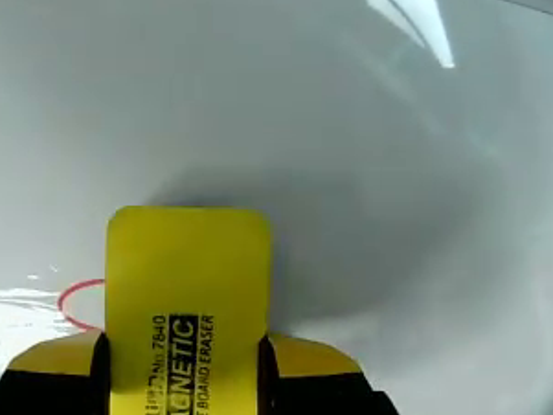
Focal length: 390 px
the yellow eraser seen at (x=190, y=303) depth - 10 cm
the surface at (x=417, y=224) range from camera - 15 cm
the surface at (x=326, y=318) camera range - 15 cm
camera range to the surface at (x=250, y=201) - 14 cm
the surface at (x=487, y=76) depth (from camera) - 17 cm
